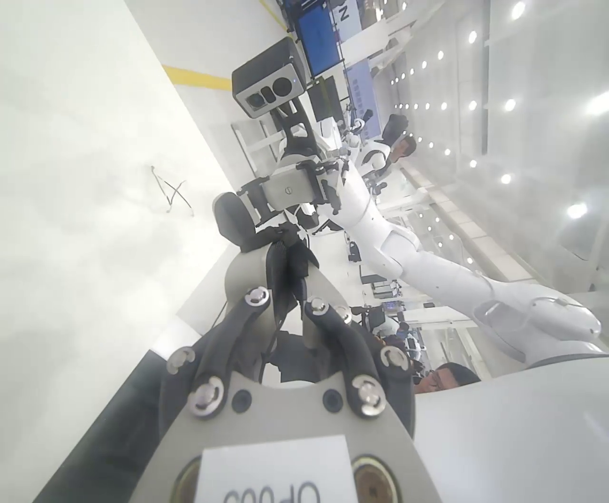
* **far object point <407, 44> vs point <65, 267>:** Point <407, 44>
* **depth to point <467, 208>:** 538.7 centimeters
* **point <407, 44> to point <56, 78> straight line:** 776.4 centimeters
* **point <56, 78> observed depth:** 29.0 centimeters
* **point <257, 260> → point <467, 208> length:** 698.2 centimeters
* **range to point <477, 135>:** 460.8 centimeters
* **depth reading for point <257, 260>:** 11.3 centimeters
